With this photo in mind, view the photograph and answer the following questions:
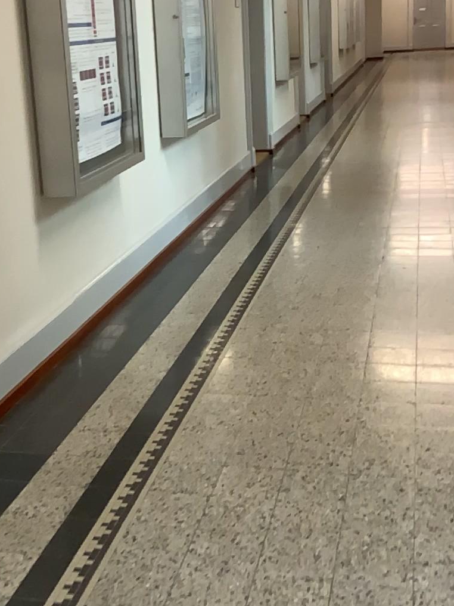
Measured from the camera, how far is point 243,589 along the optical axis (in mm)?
2496

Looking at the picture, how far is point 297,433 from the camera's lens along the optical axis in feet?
11.1

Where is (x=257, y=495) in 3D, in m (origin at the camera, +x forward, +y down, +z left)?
(2.96, 0.58, -0.09)

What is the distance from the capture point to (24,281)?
3.82 metres

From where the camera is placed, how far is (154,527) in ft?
9.18

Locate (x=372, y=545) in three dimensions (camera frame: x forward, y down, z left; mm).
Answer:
(2681, 655, -394)

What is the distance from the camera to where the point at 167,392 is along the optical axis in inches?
148

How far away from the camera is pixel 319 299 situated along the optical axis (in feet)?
16.1

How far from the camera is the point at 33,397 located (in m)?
3.79

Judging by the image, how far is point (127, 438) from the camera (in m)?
3.38

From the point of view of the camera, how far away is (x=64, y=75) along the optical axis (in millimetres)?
3955
